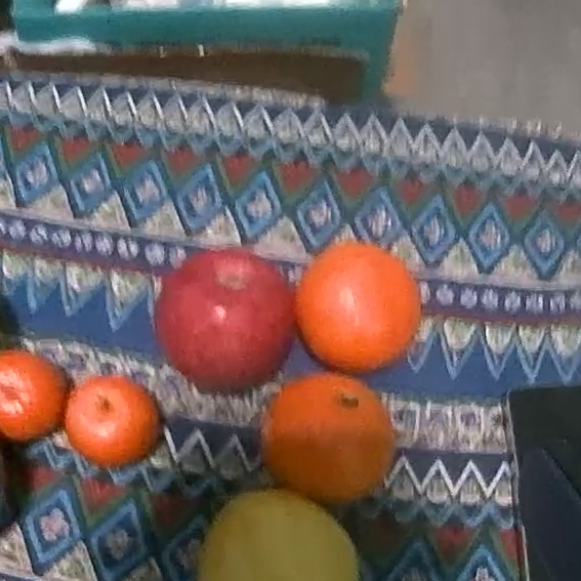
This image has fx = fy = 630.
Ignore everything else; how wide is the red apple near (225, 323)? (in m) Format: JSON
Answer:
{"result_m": 0.067}
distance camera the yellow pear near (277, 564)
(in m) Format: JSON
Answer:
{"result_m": 0.226}
